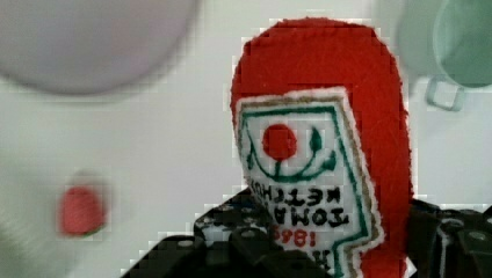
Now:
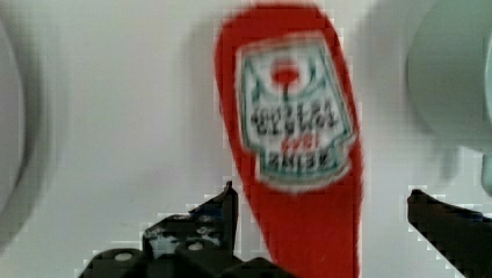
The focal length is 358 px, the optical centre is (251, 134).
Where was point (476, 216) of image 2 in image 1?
on the gripper
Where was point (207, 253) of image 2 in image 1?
on the gripper
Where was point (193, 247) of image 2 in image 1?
on the gripper
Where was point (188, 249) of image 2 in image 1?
on the gripper
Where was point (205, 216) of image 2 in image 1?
on the gripper
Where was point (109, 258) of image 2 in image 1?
on the gripper
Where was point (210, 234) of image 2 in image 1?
on the gripper
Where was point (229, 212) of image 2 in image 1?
on the gripper
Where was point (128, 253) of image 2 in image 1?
on the gripper
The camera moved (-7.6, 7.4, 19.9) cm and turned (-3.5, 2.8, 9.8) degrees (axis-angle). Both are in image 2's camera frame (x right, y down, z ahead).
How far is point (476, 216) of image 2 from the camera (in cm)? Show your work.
Same point in image 1: it moves with the camera, so can't triangulate
Estimated depth: about 13.1 cm
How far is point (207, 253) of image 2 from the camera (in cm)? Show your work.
Same point in image 1: it moves with the camera, so can't triangulate
Estimated depth: about 9.8 cm
